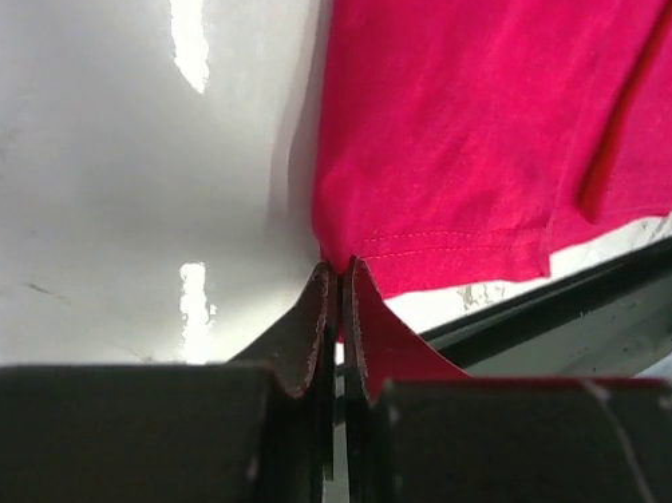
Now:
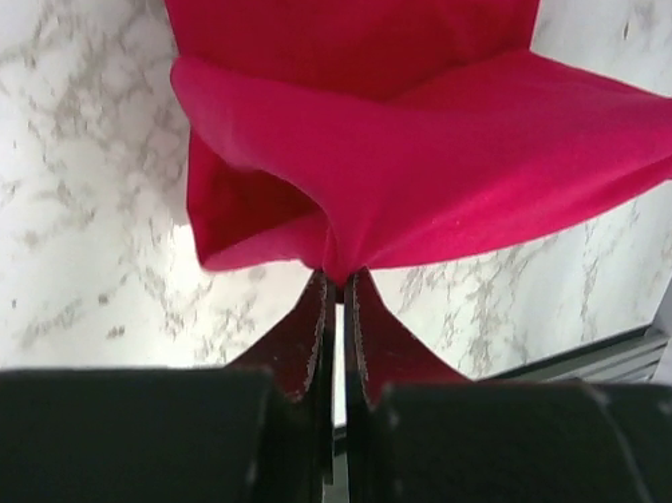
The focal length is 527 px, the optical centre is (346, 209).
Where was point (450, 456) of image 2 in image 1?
on the gripper
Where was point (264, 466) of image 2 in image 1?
on the gripper
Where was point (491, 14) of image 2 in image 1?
out of view
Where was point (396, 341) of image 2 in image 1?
on the gripper
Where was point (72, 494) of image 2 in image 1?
on the gripper
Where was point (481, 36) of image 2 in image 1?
out of view
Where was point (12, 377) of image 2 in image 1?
on the gripper
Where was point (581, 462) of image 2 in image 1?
on the gripper
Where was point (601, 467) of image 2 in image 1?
on the gripper
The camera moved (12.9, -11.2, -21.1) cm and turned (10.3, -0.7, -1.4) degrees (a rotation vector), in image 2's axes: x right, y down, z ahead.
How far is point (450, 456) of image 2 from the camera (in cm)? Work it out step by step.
Same point in image 1: it moves with the camera, so can't triangulate
Depth by eye ≈ 3.0 cm
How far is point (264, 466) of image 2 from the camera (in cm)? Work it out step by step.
Same point in image 1: it moves with the camera, so can't triangulate
Depth by eye ≈ 3.7 cm
